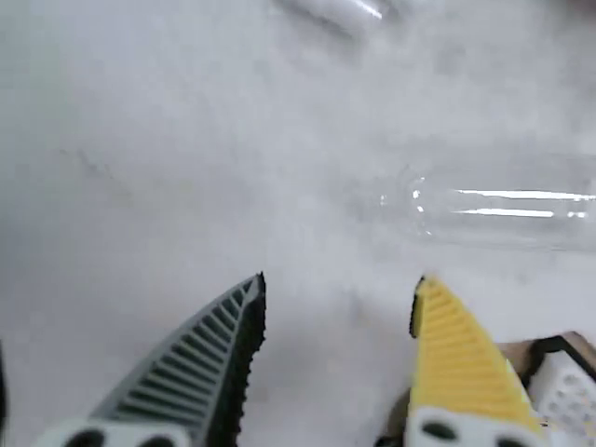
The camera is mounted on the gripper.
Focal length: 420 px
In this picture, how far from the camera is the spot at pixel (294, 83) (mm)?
Approx. 212 millimetres.
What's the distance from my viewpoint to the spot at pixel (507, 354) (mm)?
Approx. 232 millimetres.
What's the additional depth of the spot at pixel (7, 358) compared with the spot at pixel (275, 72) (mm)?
Approx. 70 millimetres.
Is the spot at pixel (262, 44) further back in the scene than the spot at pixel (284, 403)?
No.
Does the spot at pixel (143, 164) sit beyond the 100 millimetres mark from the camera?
Yes.
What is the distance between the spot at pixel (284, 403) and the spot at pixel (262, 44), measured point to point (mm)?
Approx. 207 millimetres.
